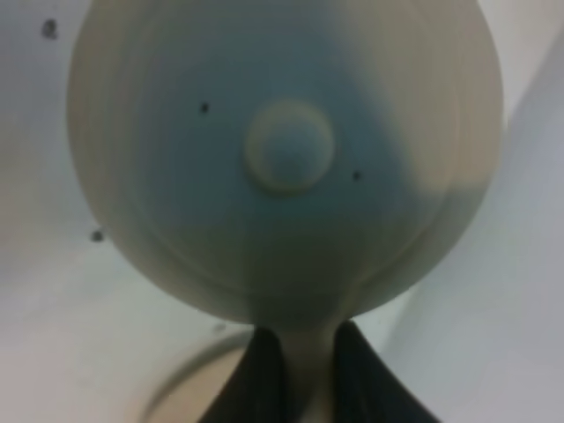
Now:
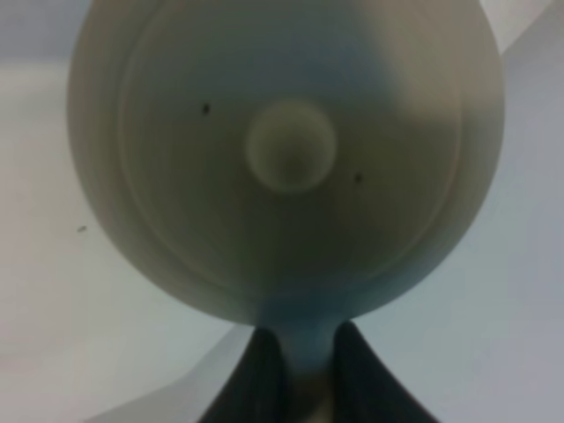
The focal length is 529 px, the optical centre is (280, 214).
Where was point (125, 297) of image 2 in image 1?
out of view
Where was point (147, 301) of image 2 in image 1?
out of view
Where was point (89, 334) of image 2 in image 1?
out of view
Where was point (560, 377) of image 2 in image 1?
out of view
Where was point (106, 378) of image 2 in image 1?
out of view
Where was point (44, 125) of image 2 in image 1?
out of view
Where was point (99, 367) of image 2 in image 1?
out of view
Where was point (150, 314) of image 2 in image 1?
out of view
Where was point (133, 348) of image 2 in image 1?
out of view
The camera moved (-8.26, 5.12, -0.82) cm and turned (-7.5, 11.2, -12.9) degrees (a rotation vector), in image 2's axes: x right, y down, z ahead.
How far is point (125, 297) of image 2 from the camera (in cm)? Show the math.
Same point in image 1: out of view, so can't triangulate
Depth by eye ~ 39.1 cm
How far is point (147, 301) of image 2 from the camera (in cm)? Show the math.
Same point in image 1: out of view, so can't triangulate
Depth by eye ~ 42.5 cm
